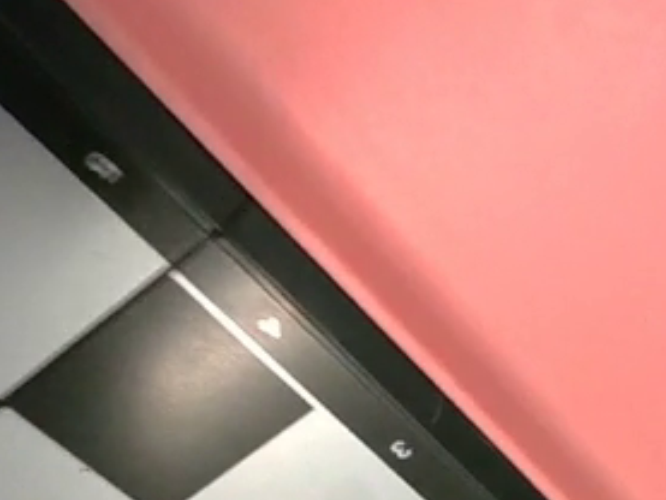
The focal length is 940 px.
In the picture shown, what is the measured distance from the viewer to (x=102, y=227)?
0.12m

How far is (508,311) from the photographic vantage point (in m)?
0.15

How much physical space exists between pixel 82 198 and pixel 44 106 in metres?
0.01

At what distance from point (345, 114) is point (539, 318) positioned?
50 millimetres

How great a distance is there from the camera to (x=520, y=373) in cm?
15.9

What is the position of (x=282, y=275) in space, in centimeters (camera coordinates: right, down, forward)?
(-0.7, 0.3, 13.0)

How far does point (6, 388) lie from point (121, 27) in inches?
2.13

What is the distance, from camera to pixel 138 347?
0.433 ft

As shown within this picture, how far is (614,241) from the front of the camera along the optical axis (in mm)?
150

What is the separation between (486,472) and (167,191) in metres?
0.07

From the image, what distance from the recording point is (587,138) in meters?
0.14

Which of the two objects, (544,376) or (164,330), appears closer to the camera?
(164,330)

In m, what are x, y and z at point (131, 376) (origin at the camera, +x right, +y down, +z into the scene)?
(-0.029, 0.018, 0.134)

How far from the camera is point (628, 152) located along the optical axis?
14.2cm

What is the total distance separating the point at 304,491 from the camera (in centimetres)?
15.0

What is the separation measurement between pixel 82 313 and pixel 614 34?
84 mm

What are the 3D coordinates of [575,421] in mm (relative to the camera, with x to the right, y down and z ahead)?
(43, 30, 167)

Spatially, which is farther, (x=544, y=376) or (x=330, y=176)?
(x=544, y=376)

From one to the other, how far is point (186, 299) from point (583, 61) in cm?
6.5

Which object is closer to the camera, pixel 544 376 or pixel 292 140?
pixel 292 140

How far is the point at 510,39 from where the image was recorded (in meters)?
0.13
